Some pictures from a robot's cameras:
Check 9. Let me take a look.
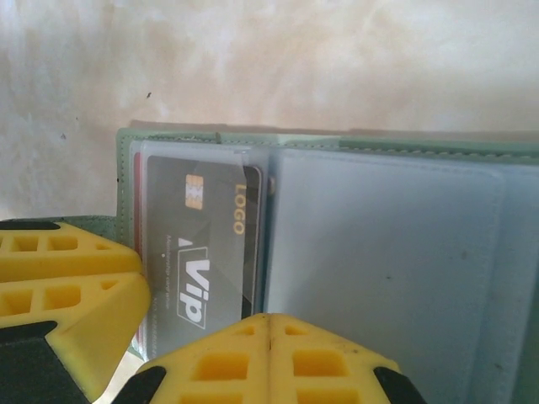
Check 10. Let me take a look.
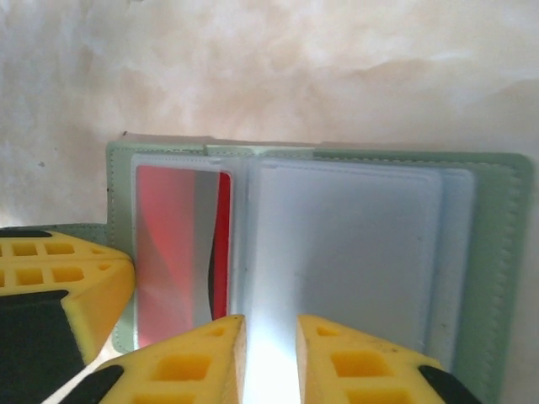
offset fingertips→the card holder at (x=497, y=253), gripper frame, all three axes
right: 5.9 cm; up: 2.4 cm; forward: 0.3 cm

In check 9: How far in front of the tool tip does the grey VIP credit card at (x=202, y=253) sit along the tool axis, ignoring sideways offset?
2.5 cm

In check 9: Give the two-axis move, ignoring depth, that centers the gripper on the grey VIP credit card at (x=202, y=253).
left: 2.3 cm; up: 0.9 cm

